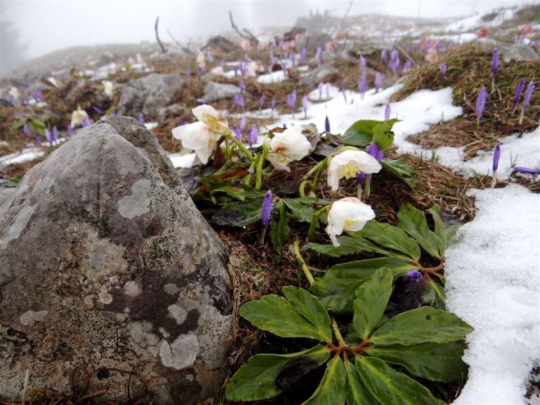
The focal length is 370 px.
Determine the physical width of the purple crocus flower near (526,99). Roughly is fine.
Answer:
I'd put it at 1 cm.
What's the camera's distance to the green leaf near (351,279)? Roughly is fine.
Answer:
It's roughly 40 cm from the lens.
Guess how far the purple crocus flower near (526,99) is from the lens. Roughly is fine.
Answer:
Maybe 59 cm.
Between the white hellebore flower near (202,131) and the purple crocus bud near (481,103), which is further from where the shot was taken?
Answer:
The purple crocus bud is the more distant one.
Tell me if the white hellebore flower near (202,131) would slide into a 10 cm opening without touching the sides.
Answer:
Yes.
